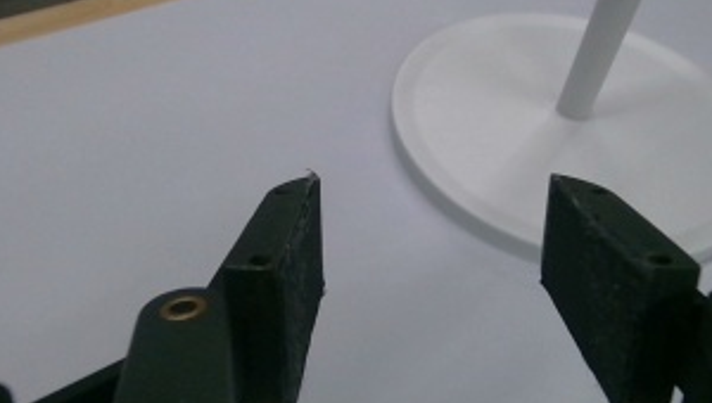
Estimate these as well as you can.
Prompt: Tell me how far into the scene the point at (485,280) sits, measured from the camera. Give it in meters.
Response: 0.229 m

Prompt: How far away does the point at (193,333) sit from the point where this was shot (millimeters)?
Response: 64 mm

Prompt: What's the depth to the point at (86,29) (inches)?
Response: 13.9 in

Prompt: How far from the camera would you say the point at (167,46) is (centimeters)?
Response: 34.1 cm

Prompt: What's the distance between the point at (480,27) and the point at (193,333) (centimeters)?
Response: 33.0 cm

